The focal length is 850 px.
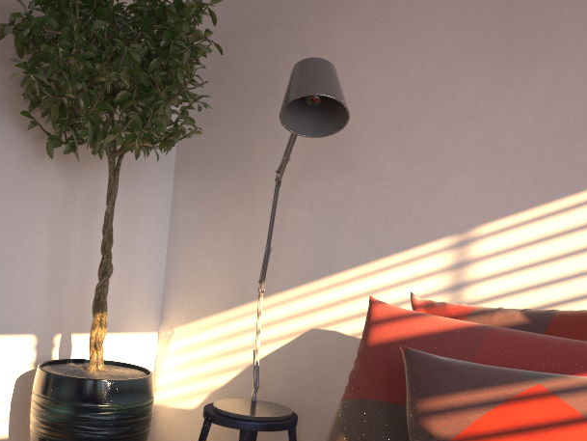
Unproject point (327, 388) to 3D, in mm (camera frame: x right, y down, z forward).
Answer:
(123, 613, 3082)

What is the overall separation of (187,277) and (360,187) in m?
1.00

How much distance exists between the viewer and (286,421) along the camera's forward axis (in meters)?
2.86

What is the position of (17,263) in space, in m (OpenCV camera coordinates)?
(-1.05, 0.17, 3.27)

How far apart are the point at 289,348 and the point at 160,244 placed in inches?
33.9

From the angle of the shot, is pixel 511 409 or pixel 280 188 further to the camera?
pixel 280 188

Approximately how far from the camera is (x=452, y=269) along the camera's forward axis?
2.76m

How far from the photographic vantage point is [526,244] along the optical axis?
2590 mm

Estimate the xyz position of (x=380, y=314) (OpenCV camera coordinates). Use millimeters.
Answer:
(232, 249, 2268)

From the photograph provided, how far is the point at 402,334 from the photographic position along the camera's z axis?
217 centimetres

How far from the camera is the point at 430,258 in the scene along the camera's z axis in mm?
2824

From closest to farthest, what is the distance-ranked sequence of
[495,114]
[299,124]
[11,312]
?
[299,124] < [495,114] < [11,312]

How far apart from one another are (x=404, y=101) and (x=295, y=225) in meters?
0.63

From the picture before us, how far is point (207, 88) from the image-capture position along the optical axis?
3672 millimetres

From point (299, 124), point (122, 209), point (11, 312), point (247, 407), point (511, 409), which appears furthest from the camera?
point (122, 209)

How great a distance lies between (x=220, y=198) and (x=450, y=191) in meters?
1.12

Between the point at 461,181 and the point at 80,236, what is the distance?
1.57m

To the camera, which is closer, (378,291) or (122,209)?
(378,291)

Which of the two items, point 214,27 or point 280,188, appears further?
point 214,27

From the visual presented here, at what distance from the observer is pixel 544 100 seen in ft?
8.53

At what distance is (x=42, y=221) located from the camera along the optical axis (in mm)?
3342

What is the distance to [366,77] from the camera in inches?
121

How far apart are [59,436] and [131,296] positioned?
0.86 m
